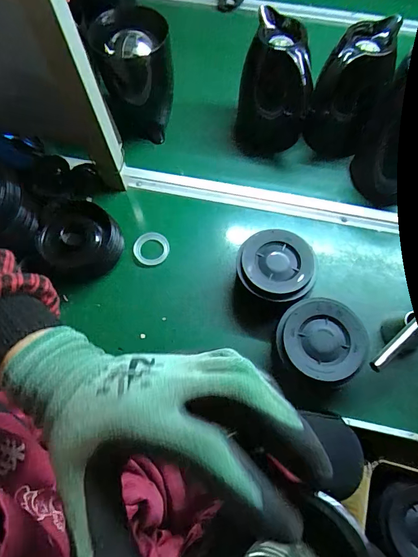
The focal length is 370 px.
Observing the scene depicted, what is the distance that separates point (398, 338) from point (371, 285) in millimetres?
116

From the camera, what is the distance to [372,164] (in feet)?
2.096

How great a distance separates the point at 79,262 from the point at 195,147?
12.10 inches

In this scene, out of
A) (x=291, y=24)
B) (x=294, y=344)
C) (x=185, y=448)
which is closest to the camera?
(x=185, y=448)

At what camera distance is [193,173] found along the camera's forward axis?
26.91 inches

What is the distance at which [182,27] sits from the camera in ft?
2.825

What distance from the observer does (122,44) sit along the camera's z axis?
59.9cm

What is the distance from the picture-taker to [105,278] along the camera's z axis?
2.047 ft

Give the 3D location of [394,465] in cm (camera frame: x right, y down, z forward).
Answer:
(26.7, 26.8, 53.7)

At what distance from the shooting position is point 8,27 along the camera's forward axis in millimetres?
458

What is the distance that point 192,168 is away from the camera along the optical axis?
0.686 m

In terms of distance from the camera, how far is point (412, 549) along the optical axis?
0.507 m

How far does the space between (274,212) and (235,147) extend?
0.494 ft

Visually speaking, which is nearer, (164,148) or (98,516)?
(98,516)

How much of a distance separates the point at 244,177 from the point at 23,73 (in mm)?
377

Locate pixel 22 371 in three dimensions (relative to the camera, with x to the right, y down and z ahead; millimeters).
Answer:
(-114, 57, 230)

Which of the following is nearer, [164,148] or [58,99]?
[58,99]

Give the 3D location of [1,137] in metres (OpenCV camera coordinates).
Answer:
(-0.363, -0.247, 0.655)

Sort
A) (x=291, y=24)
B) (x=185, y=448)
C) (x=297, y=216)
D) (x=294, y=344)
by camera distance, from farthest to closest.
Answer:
(x=297, y=216) → (x=291, y=24) → (x=294, y=344) → (x=185, y=448)

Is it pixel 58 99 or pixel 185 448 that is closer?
pixel 185 448

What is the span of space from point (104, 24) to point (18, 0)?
200mm

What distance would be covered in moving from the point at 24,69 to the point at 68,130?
10.9 centimetres

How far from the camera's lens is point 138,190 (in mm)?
681
